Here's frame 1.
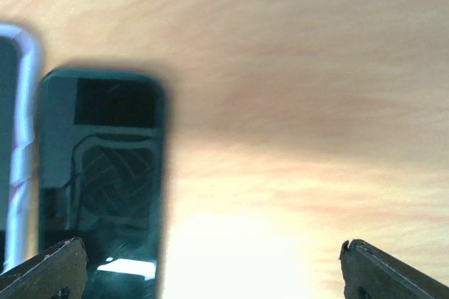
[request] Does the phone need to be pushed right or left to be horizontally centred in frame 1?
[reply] right
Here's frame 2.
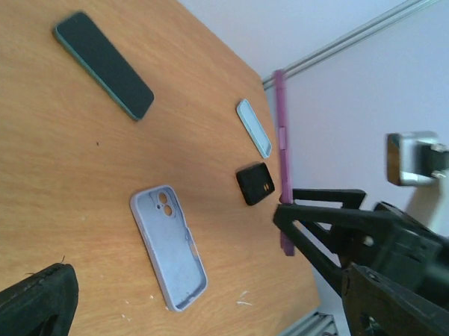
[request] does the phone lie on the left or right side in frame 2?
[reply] left
